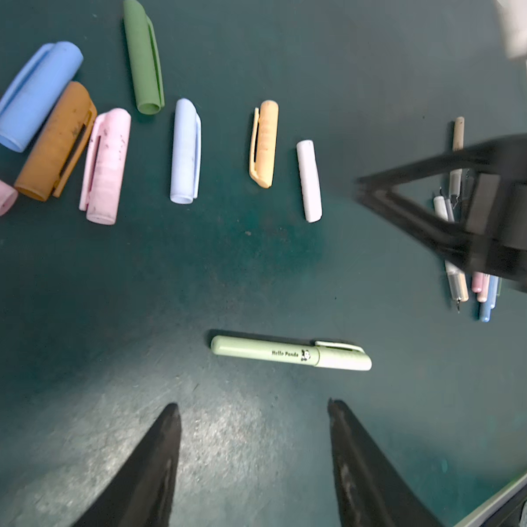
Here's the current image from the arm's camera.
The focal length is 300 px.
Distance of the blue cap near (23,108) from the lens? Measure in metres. 0.135
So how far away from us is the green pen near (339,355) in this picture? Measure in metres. 0.220
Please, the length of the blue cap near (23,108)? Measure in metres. 0.058
